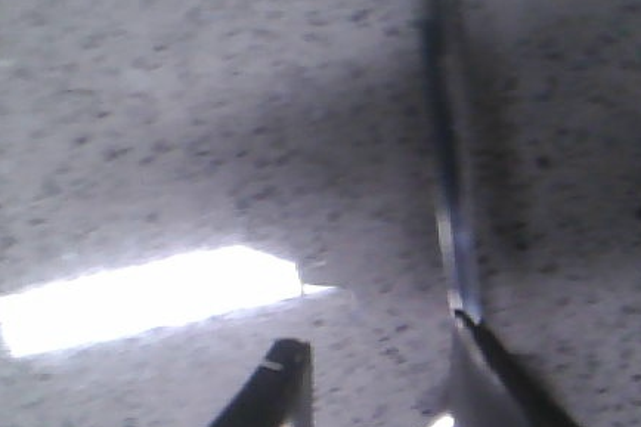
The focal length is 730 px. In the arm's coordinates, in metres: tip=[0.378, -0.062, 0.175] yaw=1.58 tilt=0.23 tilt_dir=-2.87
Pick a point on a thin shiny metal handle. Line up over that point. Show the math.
Thin shiny metal handle: at (442, 149)
Where the gripper would land: (401, 284)
Error right in the picture: about 0.010 m
Error up in the picture: about 0.034 m
Picture right, in the arm's axes = (cos(yaw), sin(yaw)) = (cos(1.58), sin(1.58)) = (-0.009, 1.000)
Picture up, in the arm's axes = (-sin(yaw), cos(yaw)) = (-1.000, -0.009)
Move = error right * picture right + error up * picture up = 0.010 * (-0.009, 1.000) + 0.034 * (-1.000, -0.009) = (-0.034, 0.010) m
New position = tip + move = (0.378, -0.062) + (-0.034, 0.010) = (0.344, -0.052) m
Distance to move = sqrt((-0.034)^2 + 0.010^2) = 0.035 m
Lined up before the move (within 0.02 m)? 0.035 >= 0.02, so no
